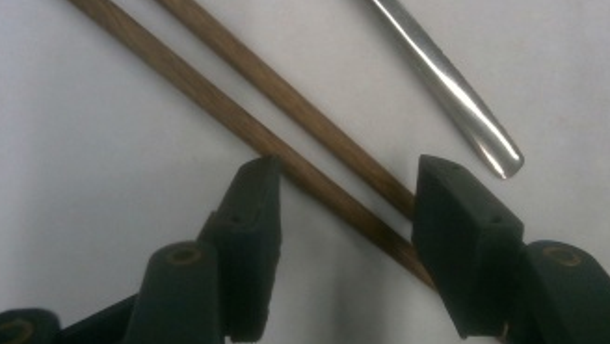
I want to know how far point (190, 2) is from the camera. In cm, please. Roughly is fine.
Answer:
Approximately 11cm.
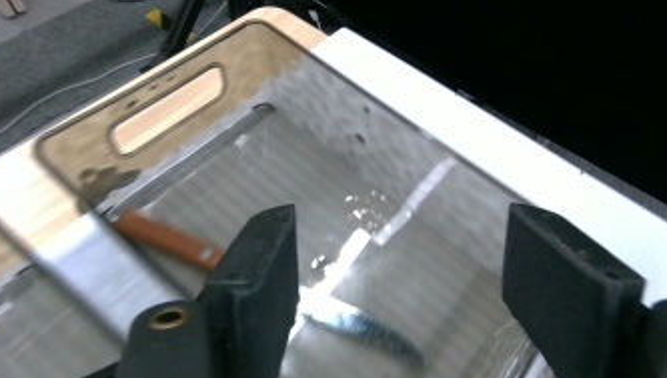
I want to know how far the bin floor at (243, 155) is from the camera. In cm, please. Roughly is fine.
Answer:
Approximately 32cm.
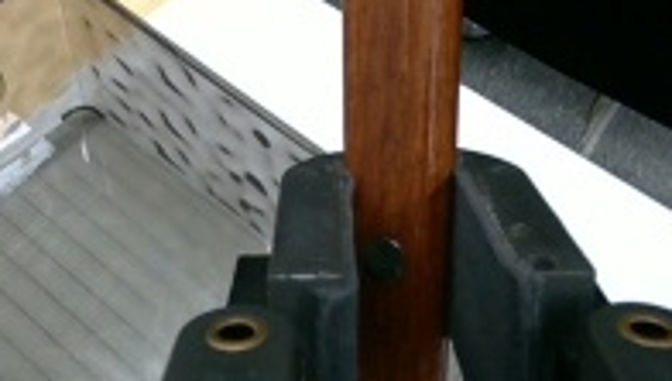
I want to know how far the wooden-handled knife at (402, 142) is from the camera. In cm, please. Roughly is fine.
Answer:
Approximately 9cm.
